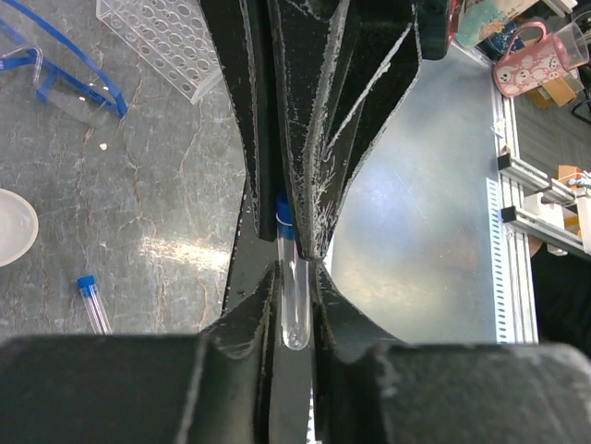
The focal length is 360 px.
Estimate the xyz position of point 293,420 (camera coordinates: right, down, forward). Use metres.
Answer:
(-0.008, 0.211, 0.385)

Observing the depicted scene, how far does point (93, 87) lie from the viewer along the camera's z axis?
1.194ft

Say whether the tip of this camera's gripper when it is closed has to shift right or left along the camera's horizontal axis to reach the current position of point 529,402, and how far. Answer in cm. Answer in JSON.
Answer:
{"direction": "right", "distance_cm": 2.1}

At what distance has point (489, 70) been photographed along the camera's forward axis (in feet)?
2.621

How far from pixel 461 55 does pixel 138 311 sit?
0.777 m

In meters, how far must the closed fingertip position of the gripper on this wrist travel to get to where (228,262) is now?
0.256

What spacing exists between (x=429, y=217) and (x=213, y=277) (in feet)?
1.186

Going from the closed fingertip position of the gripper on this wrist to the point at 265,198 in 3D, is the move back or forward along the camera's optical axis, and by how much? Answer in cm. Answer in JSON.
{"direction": "back", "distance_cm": 3.3}

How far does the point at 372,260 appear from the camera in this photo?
0.494 m

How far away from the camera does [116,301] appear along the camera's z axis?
33.0 cm

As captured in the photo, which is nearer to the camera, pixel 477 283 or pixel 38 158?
pixel 38 158

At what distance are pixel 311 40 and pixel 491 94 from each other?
843 mm

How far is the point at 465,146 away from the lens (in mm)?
677

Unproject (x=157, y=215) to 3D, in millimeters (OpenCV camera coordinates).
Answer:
(-145, -7, 366)

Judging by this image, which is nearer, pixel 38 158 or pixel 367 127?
pixel 367 127

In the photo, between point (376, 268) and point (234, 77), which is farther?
point (376, 268)

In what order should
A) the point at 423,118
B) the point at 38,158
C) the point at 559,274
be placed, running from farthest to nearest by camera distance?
the point at 559,274 > the point at 423,118 > the point at 38,158

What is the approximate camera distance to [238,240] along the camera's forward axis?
404mm

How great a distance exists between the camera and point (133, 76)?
388mm

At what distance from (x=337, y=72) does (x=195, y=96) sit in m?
0.345

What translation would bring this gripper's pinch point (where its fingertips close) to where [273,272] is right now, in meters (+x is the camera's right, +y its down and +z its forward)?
(-0.008, -0.001, -0.019)

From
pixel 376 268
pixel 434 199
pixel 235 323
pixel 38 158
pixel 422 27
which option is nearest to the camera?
pixel 235 323

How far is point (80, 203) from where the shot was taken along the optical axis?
1.094 feet

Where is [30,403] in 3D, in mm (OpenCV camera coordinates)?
(-23, 15, 30)

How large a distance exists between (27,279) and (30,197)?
72 millimetres

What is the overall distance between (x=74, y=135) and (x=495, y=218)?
67.0cm

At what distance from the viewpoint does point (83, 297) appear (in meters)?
0.312
